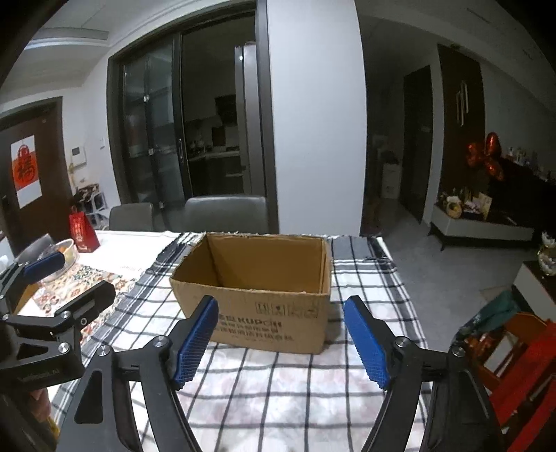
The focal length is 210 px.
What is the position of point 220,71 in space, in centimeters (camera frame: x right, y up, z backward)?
(-101.1, 281.3, -265.5)

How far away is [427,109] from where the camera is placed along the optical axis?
1818 millimetres

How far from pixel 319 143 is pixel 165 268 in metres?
1.138

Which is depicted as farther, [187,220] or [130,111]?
[130,111]

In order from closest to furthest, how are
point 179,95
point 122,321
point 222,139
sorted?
point 122,321 < point 179,95 < point 222,139

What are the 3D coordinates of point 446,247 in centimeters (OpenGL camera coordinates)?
(183.6, -8.6, -186.1)

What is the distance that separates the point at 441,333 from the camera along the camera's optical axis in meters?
0.992

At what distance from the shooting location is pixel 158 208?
1.790 m

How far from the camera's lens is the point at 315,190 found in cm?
141.2

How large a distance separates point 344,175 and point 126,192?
200.0 cm

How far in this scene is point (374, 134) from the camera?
2.934 meters

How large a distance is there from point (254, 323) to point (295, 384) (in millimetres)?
121

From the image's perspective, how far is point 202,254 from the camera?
39.4 centimetres

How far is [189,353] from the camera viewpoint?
0.080m

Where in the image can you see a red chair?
(521, 355)

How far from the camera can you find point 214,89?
112.44 inches

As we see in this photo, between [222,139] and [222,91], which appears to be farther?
[222,139]

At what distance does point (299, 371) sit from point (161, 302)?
13.97 inches
